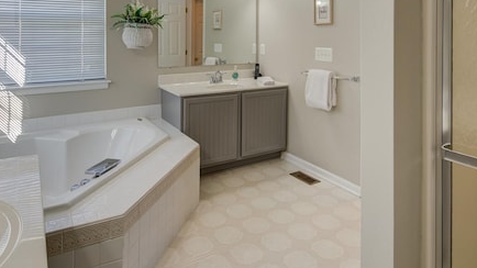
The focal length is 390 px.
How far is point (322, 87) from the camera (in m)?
3.584
